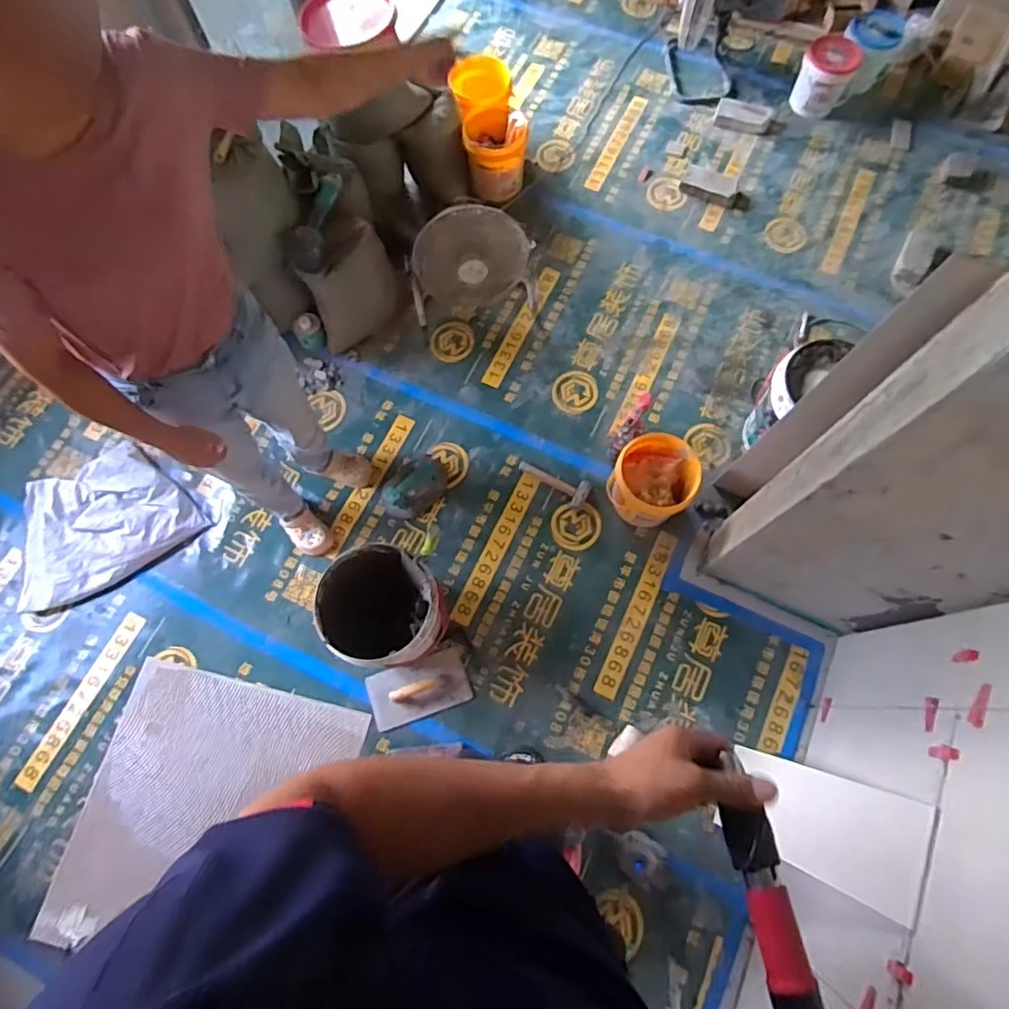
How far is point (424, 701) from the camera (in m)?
1.714
